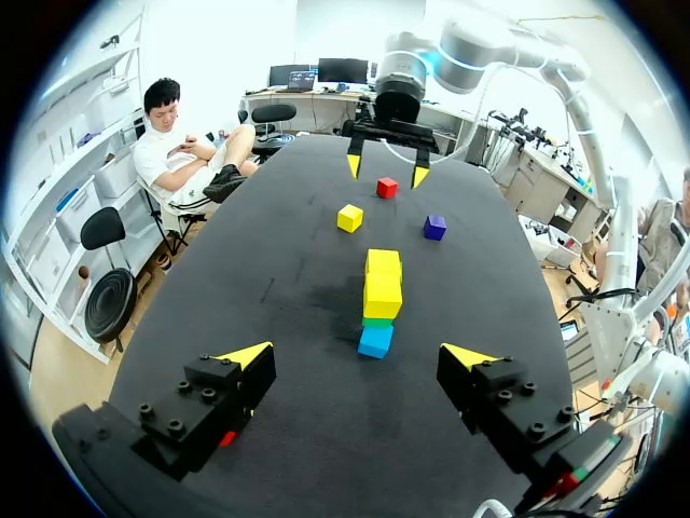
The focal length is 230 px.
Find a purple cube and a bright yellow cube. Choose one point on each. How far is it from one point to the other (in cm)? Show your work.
Purple cube: at (435, 226), depth ≈ 36.4 cm
Bright yellow cube: at (382, 261), depth ≈ 22.1 cm
Offset in the image plane ≈ 12.5 cm
Depth offset = 36.4 − 22.1 = 14.3 cm
Total distance = √(offset in the image plane² + depth offset²) = √(12.5² + 14.3²) = 19.0 cm
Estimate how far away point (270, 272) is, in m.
0.306
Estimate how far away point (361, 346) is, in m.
0.228
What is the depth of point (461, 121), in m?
2.086
